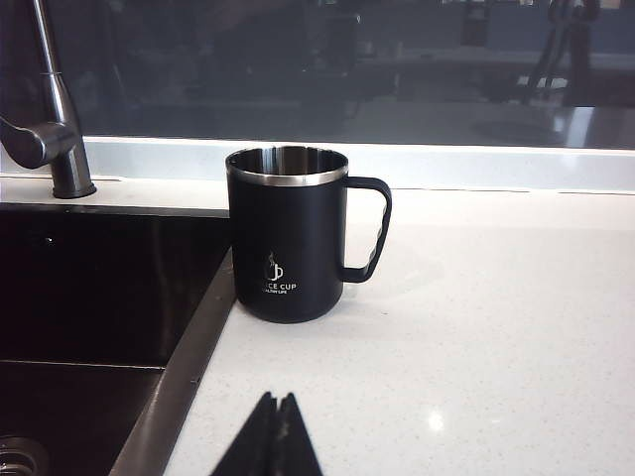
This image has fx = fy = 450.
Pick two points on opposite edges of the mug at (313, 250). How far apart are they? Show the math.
Real size ≈ 12.5 cm
Edges: (306, 147), (318, 315)
Size in the image = √((318 - 306)² + (315 - 147)²) = 168 px
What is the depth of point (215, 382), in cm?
26.5
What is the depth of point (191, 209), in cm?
51.2
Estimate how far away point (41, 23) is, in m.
0.489
